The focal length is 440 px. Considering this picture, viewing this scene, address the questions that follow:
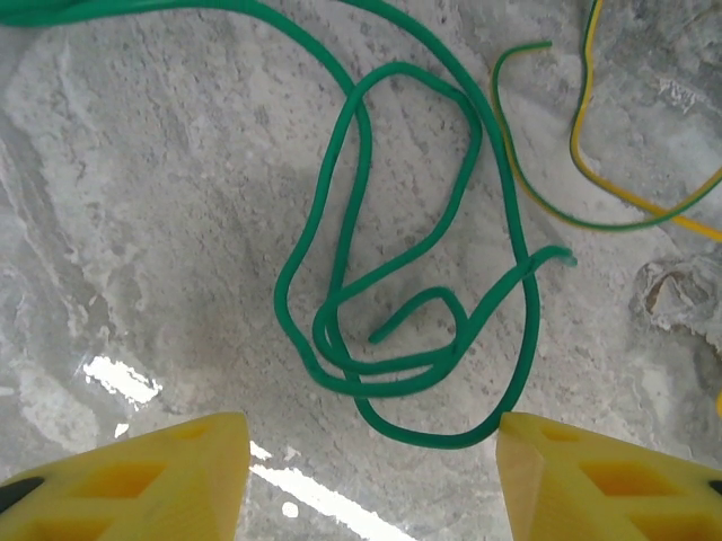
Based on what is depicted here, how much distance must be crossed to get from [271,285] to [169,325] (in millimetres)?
26

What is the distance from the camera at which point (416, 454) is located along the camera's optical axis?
0.391 feet

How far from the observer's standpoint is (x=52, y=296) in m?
0.100

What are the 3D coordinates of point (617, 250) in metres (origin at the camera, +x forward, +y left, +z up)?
(0.121, -0.069, 0.006)

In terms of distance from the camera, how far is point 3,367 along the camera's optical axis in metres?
0.100

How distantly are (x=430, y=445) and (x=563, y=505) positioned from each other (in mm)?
57

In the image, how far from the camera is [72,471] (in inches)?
2.61

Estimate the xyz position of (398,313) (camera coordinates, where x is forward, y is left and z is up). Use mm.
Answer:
(113, -8, -11)

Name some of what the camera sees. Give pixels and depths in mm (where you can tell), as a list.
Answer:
- green cable (340, 203)
- marble table (148, 203): 101 mm
- thin yellow-and-green cable (537, 196)

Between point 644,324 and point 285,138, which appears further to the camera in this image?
point 644,324

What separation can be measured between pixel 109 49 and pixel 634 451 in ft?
0.422

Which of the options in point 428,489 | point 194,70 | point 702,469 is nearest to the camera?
point 702,469

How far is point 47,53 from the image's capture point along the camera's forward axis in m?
0.094

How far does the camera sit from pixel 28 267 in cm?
9.8

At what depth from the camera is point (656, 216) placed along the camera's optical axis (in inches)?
4.77

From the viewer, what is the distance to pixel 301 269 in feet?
0.355

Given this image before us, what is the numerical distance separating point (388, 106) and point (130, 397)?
94 millimetres

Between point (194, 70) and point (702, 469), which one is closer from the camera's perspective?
point (702, 469)
